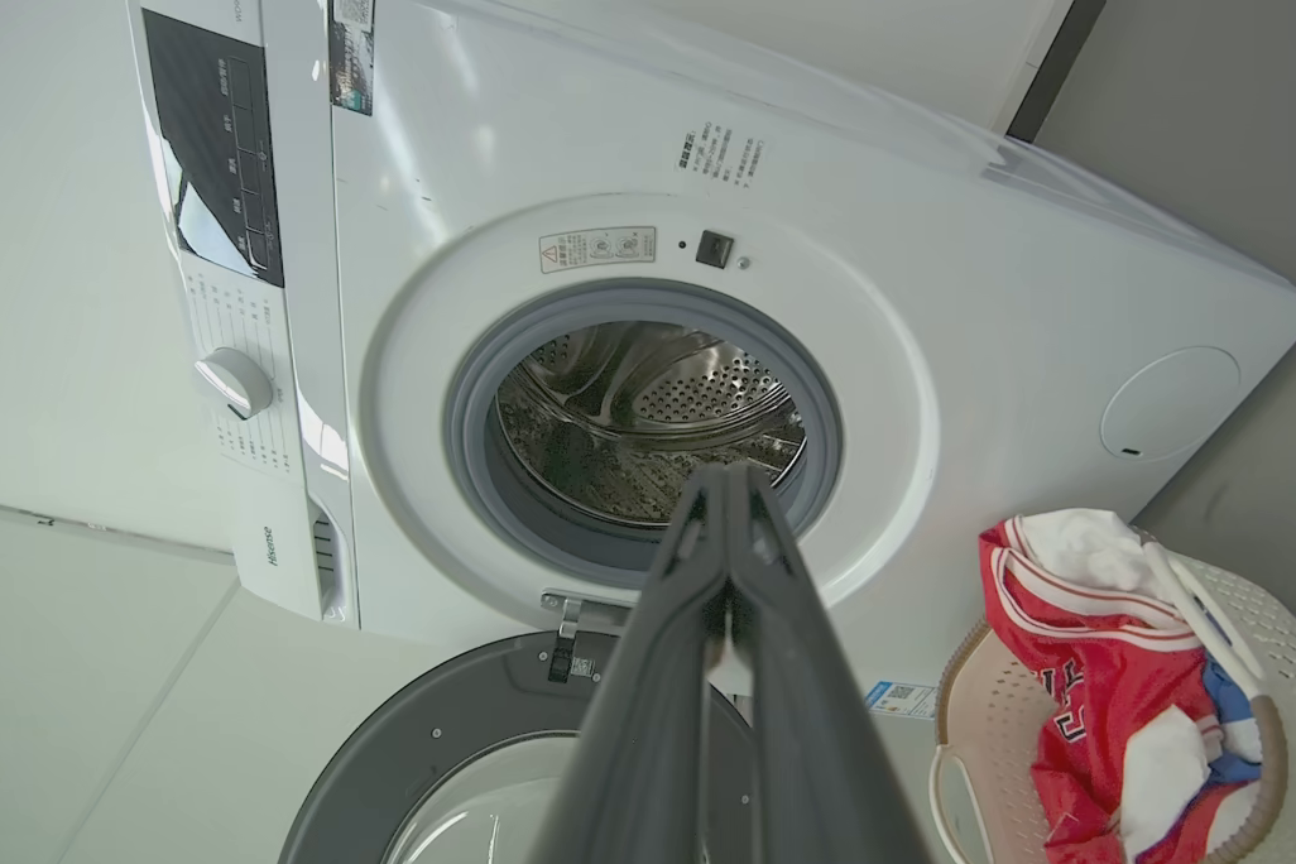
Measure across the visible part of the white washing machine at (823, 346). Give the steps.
Real size ~ 84.7 cm
Endpoints: (196, 346), (1289, 346)
Apparent size = 1289 - 196 = 1093 px
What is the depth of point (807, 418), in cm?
51.8
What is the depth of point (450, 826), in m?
0.529
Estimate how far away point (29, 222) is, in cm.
93.8
